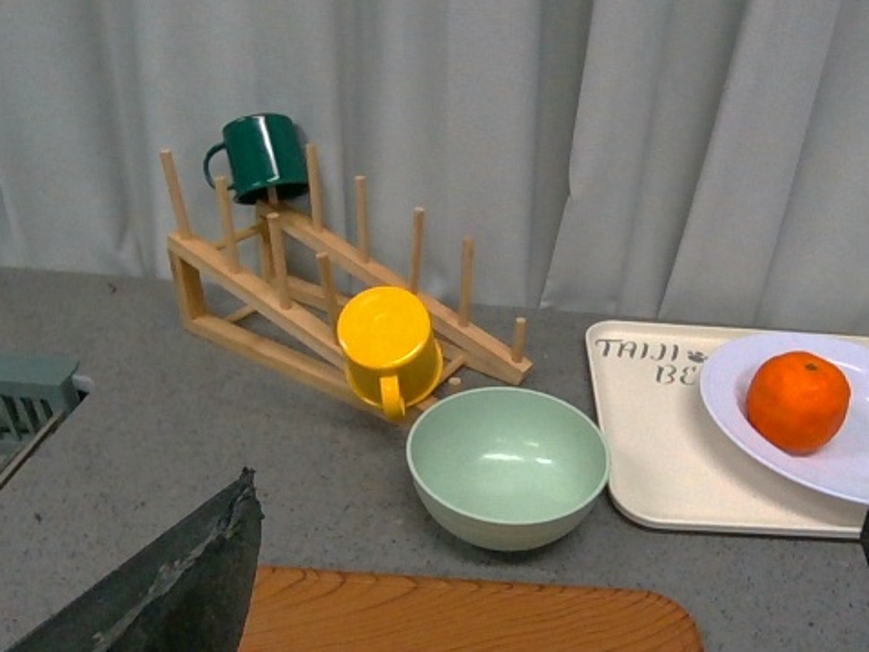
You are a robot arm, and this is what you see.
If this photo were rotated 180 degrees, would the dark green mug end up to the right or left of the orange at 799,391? right
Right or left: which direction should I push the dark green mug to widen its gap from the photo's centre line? left
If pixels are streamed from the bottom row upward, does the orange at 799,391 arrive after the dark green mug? no
